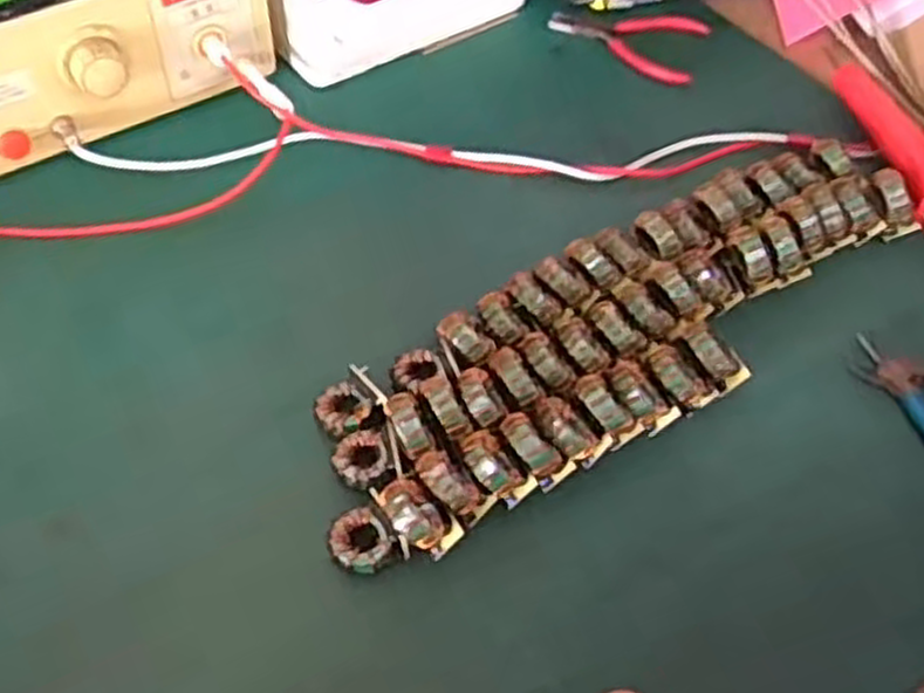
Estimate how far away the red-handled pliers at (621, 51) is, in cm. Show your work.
Opposite edges: (548, 21), (691, 78)
Real size parallel to the image plane ≈ 12.5 cm
Size in the image = √((691 - 548)² + (78 - 21)²) = 154 px
Focal length ≈ 930 px
Depth = focal length · real size / size in the image = 930 · 12.5 / 154 = 75.5 cm
